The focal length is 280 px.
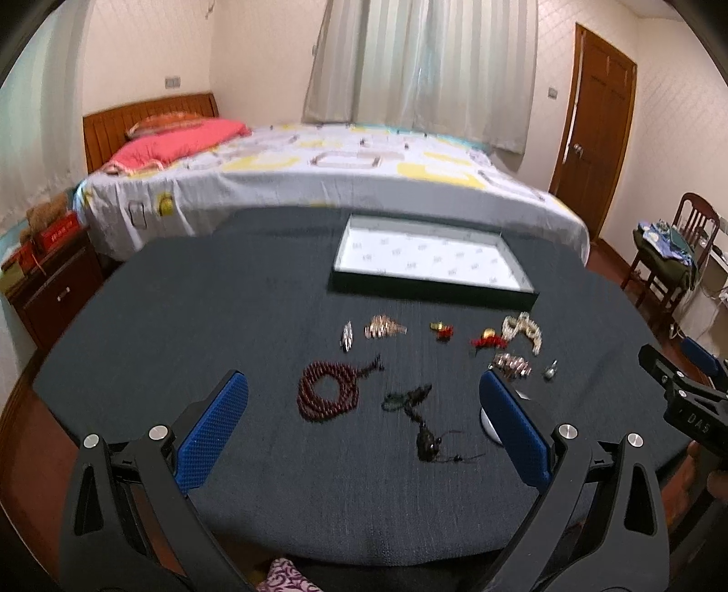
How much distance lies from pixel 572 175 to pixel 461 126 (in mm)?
1107

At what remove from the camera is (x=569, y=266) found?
0.550 meters

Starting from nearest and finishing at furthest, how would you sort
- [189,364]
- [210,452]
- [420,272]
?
[210,452]
[189,364]
[420,272]

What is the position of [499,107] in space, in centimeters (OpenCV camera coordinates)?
(98.1, -135.1, 152.7)

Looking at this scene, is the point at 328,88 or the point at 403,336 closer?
the point at 403,336

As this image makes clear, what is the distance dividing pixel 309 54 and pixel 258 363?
2.209 metres

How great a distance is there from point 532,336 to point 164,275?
60.2 cm

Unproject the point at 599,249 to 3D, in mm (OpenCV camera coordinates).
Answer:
(2394, -452, 2079)

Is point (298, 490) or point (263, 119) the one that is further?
point (263, 119)

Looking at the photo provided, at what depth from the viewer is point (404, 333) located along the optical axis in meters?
0.346

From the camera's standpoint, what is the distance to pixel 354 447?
0.228m

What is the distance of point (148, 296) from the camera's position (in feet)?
1.174

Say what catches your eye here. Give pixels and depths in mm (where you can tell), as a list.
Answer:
- empty white-lined tray [432,259]: 491 mm
- dark red bead necklace [326,394]
- black cord pendant [427,441]
- dark table [181,318]: 330 mm
- wooden nightstand [49,283]

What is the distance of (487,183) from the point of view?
2.442ft

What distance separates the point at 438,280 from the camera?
1.270 ft

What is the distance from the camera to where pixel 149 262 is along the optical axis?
16.99 inches

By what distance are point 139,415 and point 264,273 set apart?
0.285 metres

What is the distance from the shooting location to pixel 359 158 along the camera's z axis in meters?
0.868
